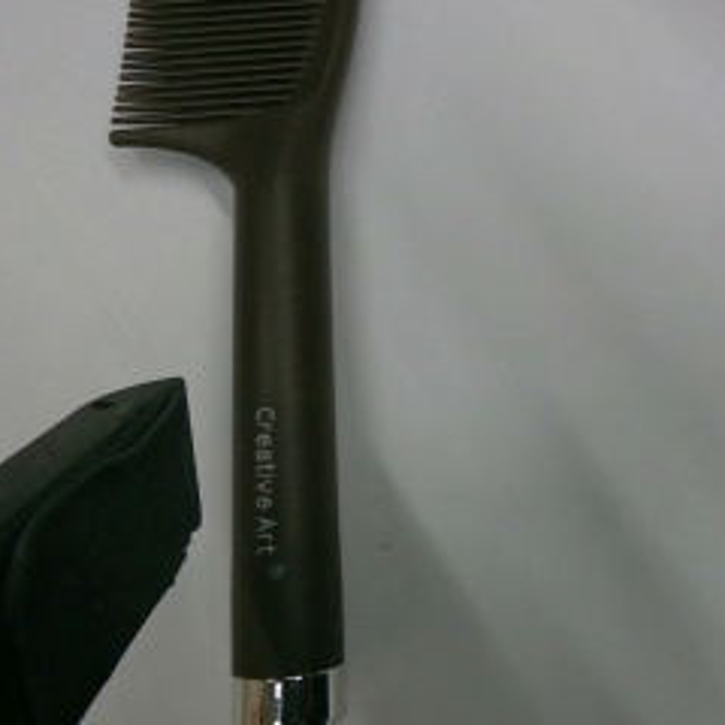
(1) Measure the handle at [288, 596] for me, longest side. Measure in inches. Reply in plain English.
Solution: The physical length of the handle at [288, 596] comes to roughly 3.7 inches.
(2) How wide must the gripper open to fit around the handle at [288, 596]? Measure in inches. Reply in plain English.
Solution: The real width of the handle at [288, 596] is roughly 0.7 inches.
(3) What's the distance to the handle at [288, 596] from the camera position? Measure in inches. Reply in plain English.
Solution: The camera depth at the handle at [288, 596] is 4.2 inches.
